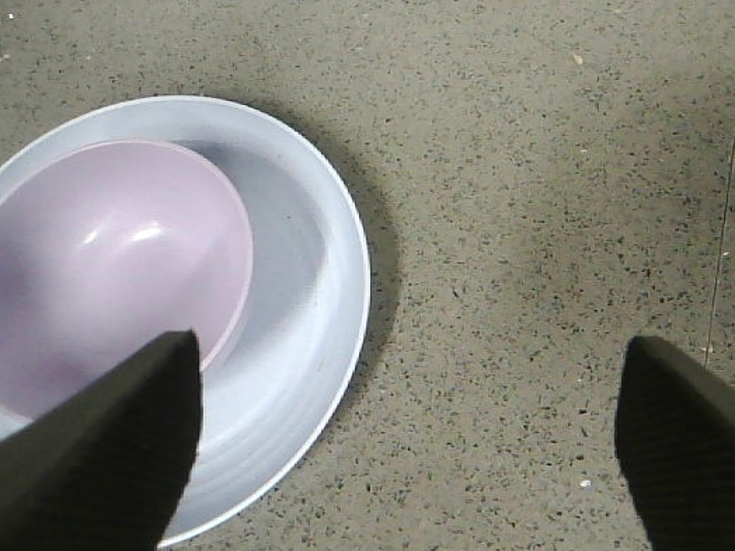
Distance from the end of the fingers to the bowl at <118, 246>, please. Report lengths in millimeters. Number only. 288
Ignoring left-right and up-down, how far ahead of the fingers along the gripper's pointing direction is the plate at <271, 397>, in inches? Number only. 6.8
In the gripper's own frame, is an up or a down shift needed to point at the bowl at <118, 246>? down
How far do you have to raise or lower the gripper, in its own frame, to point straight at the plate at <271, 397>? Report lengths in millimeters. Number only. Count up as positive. -131
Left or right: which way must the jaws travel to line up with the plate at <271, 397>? left
